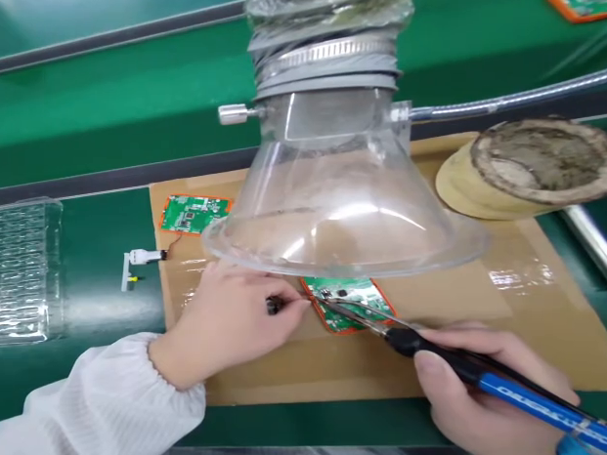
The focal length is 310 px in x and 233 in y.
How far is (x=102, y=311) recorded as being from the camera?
0.979 ft

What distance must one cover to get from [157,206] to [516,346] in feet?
1.069

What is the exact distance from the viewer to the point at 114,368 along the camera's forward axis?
0.671ft

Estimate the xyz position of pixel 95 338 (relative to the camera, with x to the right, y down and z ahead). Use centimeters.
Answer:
(-21.9, 16.2, 28.7)

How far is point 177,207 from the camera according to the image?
32.6 centimetres

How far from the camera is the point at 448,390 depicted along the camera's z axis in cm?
23.3

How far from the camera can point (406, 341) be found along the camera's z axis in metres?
0.260

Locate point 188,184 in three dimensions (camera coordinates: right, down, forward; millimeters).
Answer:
(-130, -67, 343)

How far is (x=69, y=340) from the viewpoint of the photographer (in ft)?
0.930

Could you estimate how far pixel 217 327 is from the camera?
22.8 cm

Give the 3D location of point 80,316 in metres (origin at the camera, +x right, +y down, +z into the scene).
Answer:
(-0.244, 0.136, 0.295)

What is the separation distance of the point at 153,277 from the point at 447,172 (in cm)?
32.5

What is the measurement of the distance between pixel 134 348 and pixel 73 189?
10.73 inches

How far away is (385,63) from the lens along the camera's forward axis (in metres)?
0.180

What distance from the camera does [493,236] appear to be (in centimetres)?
36.7
